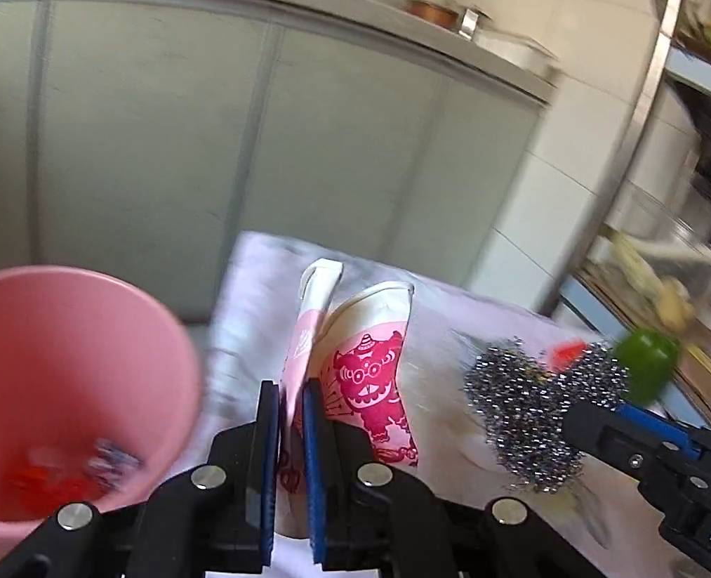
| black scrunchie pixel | no black scrunchie visible |
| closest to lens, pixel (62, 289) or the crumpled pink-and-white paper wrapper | the crumpled pink-and-white paper wrapper |
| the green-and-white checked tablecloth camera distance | not in the image |
